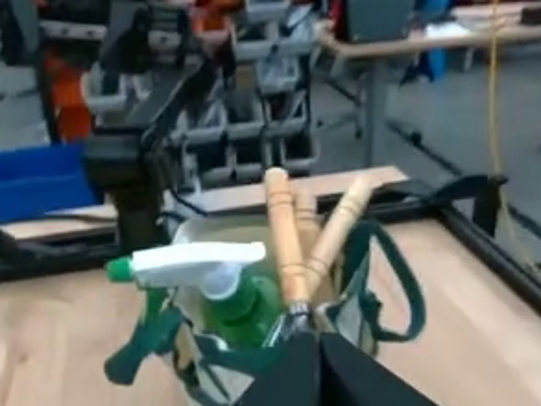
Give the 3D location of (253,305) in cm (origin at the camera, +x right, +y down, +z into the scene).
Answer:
(-1.2, 7.1, 40.4)

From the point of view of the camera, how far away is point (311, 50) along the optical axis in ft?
7.55

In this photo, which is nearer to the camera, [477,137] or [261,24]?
[261,24]

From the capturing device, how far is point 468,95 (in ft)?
14.65

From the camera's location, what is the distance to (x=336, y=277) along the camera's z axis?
15.74 inches

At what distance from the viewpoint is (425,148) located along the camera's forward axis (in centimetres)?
351.3

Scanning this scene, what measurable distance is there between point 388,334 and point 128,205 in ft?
1.29

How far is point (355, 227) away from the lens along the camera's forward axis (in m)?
0.41

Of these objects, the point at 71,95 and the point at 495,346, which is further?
the point at 71,95

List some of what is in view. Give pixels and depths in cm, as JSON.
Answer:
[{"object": "blue bin", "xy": [21, 181], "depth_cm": 223.5}]

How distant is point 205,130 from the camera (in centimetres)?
230.1

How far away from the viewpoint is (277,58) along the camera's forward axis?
2.27 meters

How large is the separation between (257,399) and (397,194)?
734mm

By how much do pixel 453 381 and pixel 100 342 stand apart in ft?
1.06

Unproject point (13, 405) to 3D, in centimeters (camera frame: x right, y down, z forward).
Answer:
(-21.8, 17.1, 48.4)

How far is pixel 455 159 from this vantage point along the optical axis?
3336 mm

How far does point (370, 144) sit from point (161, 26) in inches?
95.59

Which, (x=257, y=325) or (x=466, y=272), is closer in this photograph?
(x=257, y=325)
